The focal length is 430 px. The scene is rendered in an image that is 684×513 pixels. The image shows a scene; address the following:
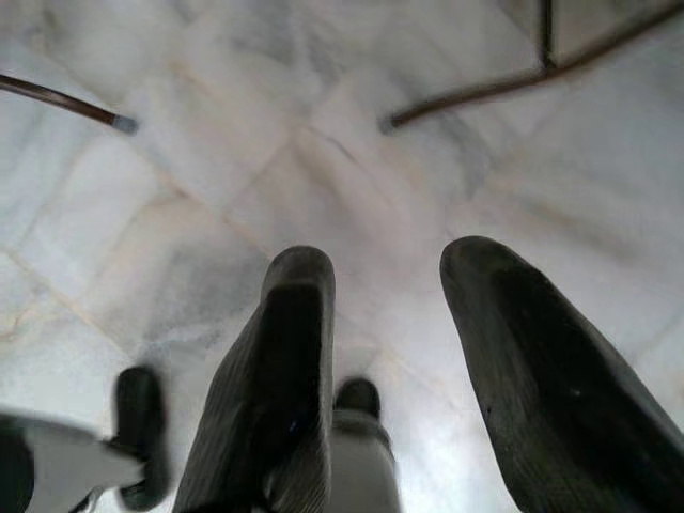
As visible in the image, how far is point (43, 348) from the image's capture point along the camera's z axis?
0.67 meters

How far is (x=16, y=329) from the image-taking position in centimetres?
68.3

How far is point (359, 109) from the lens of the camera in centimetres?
70.4

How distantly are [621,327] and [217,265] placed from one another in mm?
619

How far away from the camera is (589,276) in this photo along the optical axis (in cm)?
64.9

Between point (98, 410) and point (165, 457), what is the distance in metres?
0.13

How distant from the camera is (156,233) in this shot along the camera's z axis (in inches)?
27.23

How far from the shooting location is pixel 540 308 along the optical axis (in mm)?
66

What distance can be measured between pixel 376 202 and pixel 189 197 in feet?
0.99

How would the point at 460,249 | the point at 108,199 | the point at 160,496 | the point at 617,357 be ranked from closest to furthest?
the point at 617,357 < the point at 460,249 < the point at 160,496 < the point at 108,199

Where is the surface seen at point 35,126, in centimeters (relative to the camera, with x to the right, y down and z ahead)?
(-53.9, -22.3, 75.0)

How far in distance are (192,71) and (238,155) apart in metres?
0.18

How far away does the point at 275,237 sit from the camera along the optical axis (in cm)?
67.7

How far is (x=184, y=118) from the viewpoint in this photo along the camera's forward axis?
2.377ft

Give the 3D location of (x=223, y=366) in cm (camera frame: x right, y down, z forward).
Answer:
(-2.1, 2.0, 7.6)

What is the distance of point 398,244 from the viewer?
0.67m

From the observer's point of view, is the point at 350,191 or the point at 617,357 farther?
the point at 350,191

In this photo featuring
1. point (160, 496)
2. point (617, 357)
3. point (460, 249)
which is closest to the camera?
point (617, 357)

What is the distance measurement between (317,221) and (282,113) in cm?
19.5

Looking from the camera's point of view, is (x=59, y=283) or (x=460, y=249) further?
(x=59, y=283)

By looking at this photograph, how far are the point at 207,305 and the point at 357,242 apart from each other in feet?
0.82

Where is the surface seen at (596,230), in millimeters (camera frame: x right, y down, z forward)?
(391, -36, 660)
